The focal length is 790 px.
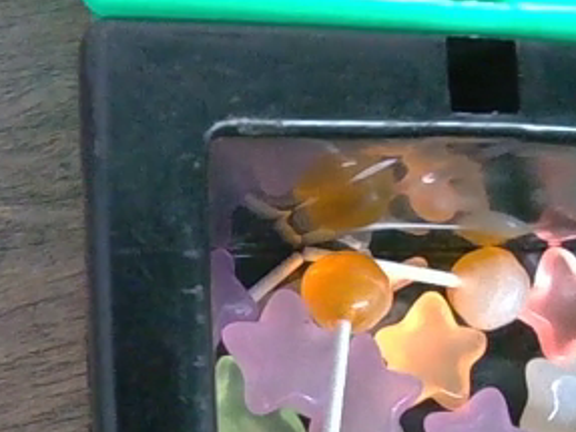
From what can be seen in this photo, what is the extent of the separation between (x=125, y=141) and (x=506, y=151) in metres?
0.04

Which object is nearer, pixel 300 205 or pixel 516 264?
pixel 300 205

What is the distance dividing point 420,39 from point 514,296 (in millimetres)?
87

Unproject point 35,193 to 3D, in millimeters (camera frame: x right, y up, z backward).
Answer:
(-45, 4, -135)

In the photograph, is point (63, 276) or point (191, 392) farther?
point (63, 276)

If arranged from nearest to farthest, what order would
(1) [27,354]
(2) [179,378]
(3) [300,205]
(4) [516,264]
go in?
1. (2) [179,378]
2. (3) [300,205]
3. (1) [27,354]
4. (4) [516,264]

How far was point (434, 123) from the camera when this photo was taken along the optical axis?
0.07 m

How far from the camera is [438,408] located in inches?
5.76

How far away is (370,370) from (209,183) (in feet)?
0.24

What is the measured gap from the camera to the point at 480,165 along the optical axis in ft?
0.28

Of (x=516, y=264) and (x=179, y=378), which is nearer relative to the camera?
(x=179, y=378)

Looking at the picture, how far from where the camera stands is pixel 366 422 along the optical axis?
5.33 inches

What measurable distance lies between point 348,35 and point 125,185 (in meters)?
0.02

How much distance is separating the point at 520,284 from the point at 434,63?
8.6cm

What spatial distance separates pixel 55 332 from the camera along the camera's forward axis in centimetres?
13.2

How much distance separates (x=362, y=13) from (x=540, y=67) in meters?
0.02

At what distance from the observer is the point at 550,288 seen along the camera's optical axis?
0.508 ft

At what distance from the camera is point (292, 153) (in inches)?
2.94

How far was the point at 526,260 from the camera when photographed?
6.11 inches

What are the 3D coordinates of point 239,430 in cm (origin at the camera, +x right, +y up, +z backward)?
(-0.8, -3.5, -12.5)

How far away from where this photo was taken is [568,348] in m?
0.15

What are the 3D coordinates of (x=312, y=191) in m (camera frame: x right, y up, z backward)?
(0.003, 0.003, -0.092)

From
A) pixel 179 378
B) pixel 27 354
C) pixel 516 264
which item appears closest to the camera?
pixel 179 378
